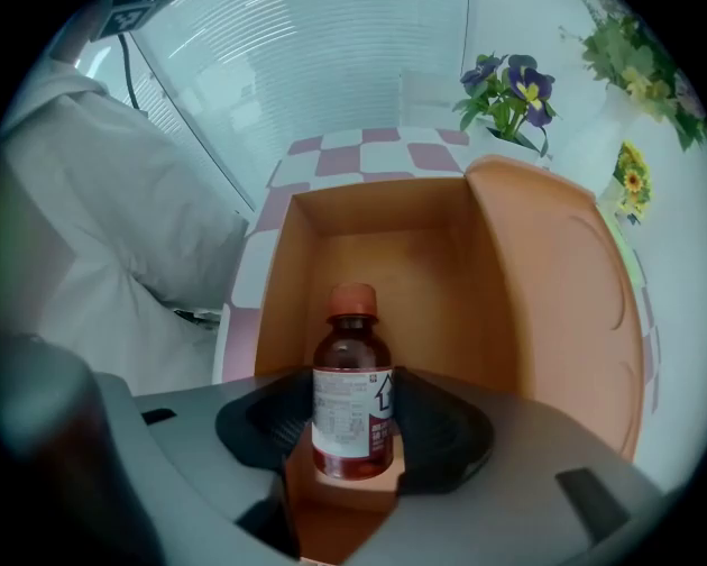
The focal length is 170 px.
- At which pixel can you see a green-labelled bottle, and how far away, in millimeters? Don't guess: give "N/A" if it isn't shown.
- N/A
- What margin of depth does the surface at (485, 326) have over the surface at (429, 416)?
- 37 millimetres
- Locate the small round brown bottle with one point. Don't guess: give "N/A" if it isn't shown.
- (351, 390)
